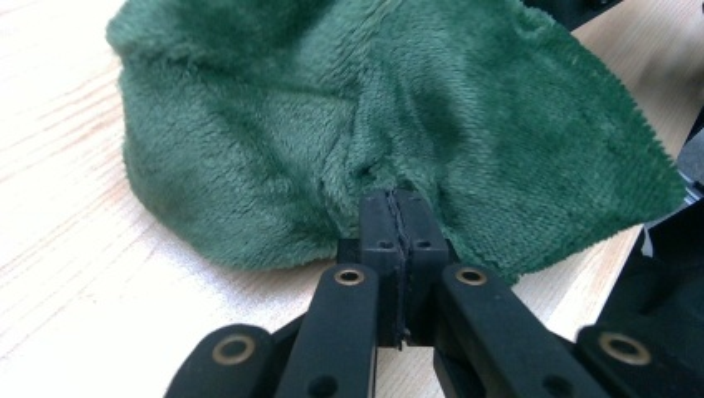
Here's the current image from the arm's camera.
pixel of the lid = no lid visible
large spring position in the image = not in frame
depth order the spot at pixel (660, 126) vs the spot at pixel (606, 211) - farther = spot at pixel (660, 126)
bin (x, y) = bin not found
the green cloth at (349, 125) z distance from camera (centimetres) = 10.2
